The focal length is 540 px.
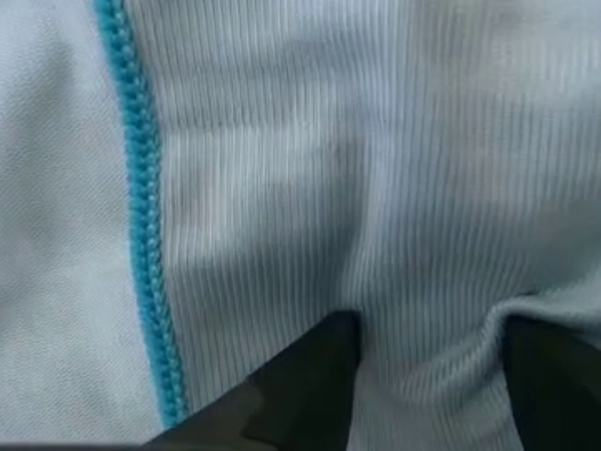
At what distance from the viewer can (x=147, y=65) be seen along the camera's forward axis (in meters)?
0.101

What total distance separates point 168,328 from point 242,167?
0.117 ft

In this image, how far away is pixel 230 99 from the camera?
0.327 feet

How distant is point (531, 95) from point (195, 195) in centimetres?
6.2

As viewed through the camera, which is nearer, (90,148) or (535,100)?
(535,100)

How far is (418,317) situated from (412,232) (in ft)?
0.058

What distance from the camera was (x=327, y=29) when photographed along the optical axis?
0.090m

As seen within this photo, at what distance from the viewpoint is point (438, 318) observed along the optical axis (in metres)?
0.099

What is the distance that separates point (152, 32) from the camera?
0.323 feet

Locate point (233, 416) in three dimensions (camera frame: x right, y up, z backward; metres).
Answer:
(-0.008, -0.022, -0.064)

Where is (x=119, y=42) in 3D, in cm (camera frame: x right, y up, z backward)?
(-3.1, 3.2, -10.0)

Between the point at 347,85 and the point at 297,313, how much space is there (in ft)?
0.144

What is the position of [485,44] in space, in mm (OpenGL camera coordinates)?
(31, 30, -87)

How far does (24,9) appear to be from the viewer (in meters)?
0.106

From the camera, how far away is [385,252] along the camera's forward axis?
0.316ft

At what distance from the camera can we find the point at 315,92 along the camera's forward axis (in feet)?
0.313

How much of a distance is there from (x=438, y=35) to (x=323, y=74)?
20mm

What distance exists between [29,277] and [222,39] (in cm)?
6.4

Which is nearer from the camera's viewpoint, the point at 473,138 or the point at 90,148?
the point at 473,138

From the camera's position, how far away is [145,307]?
0.358 feet
